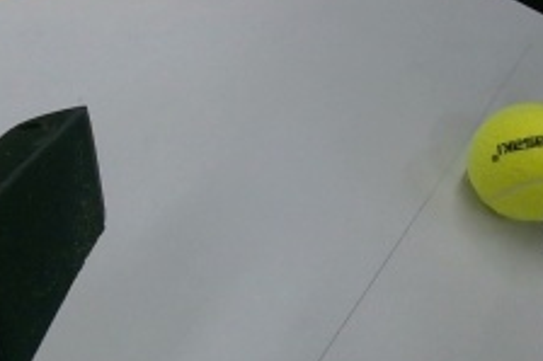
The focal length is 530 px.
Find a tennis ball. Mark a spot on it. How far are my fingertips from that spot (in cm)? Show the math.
Where the fingertips would meet: at (316, 156), depth ~ 10.8 cm
Tennis ball: at (517, 149), depth ~ 27.5 cm
Forward = object depth - fingertip depth = 27.5 - 10.8 = 16.7 cm
Right of the fingertips ~ 11.3 cm
Down from the fingertips ~ -1.1 cm
Straight-line distance = sqrt(forward**2 + right**2 + down**2) = sqrt(16.7**2 + 11.3**2 + (-1.1)**2) = 20.2 cm
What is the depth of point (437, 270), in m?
0.28
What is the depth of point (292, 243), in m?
0.27
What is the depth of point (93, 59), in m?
0.33
